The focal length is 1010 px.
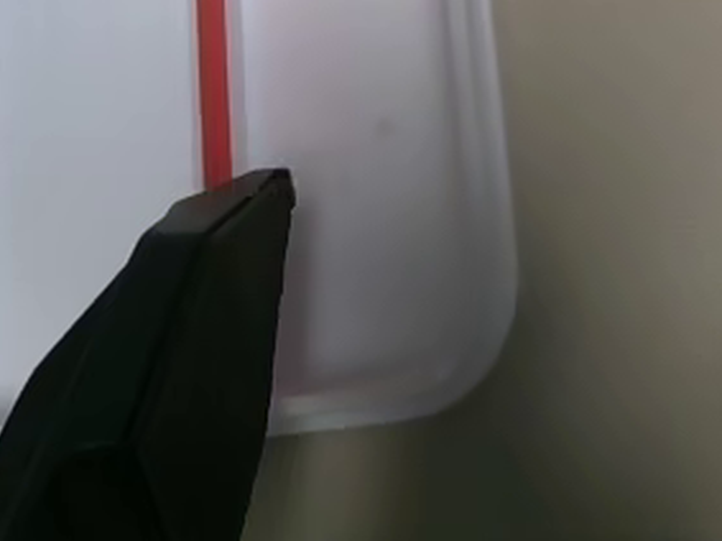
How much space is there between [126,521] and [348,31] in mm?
78

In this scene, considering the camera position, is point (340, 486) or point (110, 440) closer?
point (110, 440)

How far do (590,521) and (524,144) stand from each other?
4.9cm

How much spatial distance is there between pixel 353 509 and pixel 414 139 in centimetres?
4.8

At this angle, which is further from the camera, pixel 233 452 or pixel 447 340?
pixel 447 340

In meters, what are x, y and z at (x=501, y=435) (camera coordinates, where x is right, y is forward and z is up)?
(0.018, 0.129, -0.021)

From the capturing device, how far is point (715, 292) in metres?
0.124

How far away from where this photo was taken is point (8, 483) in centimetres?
8.0

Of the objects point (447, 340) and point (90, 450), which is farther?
point (447, 340)

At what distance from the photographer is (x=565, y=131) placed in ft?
0.429

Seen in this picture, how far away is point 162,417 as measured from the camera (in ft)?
0.289

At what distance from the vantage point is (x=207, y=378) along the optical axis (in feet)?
0.325

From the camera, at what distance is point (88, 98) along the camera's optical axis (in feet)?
0.484

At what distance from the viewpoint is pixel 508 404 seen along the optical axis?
12.9 centimetres

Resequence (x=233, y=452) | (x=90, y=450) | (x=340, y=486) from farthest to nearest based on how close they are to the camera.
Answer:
(x=340, y=486)
(x=233, y=452)
(x=90, y=450)

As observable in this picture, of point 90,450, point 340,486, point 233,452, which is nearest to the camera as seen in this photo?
point 90,450

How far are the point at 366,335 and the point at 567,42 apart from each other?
48 mm

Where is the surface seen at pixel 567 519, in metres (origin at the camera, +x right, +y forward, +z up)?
(0.026, 0.125, -0.030)

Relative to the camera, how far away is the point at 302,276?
0.453 feet

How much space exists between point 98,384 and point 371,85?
0.066 meters

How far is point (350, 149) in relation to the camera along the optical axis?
139mm

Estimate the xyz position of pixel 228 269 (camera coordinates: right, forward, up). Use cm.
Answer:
(-1.3, 10.6, 0.0)
